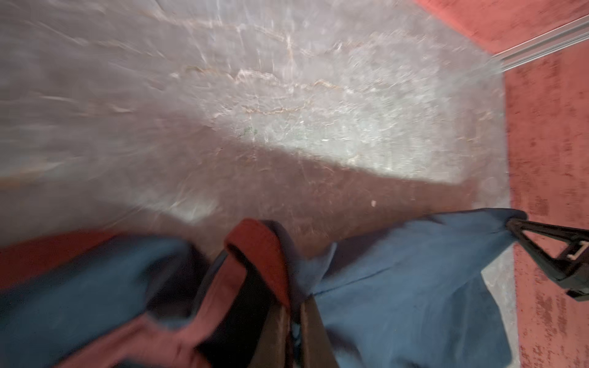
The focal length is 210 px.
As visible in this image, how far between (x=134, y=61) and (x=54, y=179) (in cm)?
8.7

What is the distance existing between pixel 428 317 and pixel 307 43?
35.6 centimetres

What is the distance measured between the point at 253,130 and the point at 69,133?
4.67 inches

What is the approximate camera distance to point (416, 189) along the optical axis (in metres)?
0.30

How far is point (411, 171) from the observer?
0.29 metres

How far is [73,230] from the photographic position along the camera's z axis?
0.413 ft

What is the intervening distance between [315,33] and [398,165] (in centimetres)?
18.5

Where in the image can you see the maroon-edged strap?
[255, 246]

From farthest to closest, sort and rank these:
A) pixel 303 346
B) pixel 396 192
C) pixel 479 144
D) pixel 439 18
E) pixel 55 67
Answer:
pixel 479 144
pixel 439 18
pixel 396 192
pixel 55 67
pixel 303 346

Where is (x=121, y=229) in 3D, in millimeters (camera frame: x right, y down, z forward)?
(-114, 29, 137)

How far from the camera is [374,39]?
267 mm

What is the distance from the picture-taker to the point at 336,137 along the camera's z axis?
23.0 cm

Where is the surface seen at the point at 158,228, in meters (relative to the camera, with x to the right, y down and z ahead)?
(-0.096, 0.031, 0.147)

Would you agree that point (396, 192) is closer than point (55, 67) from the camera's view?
No

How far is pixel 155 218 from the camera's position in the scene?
0.15 m

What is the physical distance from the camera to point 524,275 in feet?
1.62

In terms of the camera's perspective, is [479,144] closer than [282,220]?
No

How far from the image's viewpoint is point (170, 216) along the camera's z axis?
0.15m
